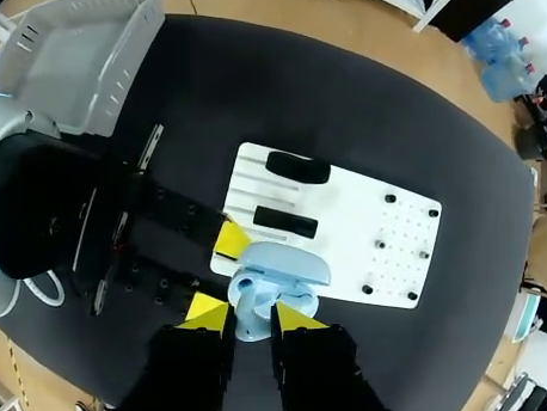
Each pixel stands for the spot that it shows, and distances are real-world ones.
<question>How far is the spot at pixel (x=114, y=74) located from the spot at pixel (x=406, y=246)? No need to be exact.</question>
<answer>434 millimeters.</answer>
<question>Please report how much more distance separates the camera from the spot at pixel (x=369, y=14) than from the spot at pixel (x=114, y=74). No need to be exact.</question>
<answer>898 millimeters.</answer>
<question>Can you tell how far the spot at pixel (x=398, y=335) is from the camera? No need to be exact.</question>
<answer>313 millimeters.</answer>
